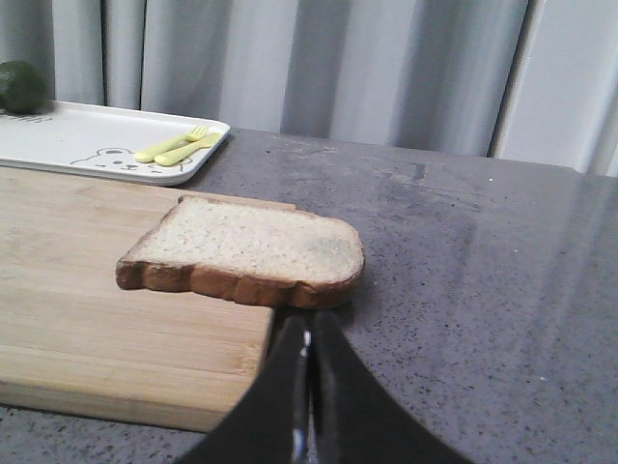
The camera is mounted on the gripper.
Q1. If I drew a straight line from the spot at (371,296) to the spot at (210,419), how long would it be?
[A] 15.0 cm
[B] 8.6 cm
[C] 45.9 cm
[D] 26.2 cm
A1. [A]

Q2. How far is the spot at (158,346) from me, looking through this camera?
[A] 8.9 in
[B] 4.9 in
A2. [A]

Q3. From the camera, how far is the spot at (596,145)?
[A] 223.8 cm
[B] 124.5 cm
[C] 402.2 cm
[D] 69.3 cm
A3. [D]

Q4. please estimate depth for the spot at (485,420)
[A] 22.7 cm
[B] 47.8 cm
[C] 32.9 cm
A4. [A]

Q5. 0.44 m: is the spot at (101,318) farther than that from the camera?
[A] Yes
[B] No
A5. [B]

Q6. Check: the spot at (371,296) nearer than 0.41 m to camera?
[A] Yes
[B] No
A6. [A]

